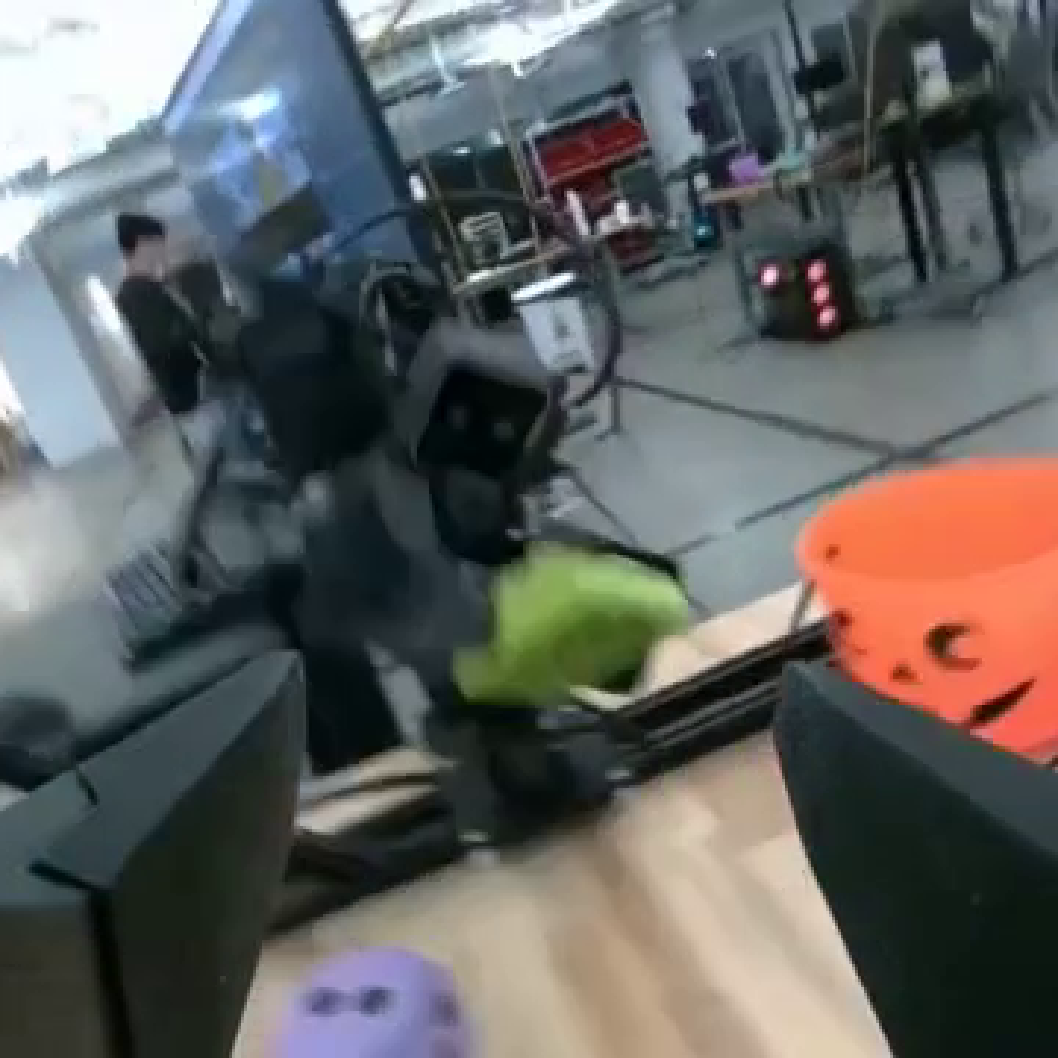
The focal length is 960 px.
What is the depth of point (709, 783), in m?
0.653
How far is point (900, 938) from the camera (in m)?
0.082
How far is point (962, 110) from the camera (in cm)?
418.0
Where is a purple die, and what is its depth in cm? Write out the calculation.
Position in the image: (377, 1003)
Endpoints: (295, 1003), (456, 1003)
Size in the image = 456 - 295 = 161 px
True size ≈ 8.5 cm
Depth = focal length × true size / size in the image = 960 × 8.5 / 161 = 50.7 cm
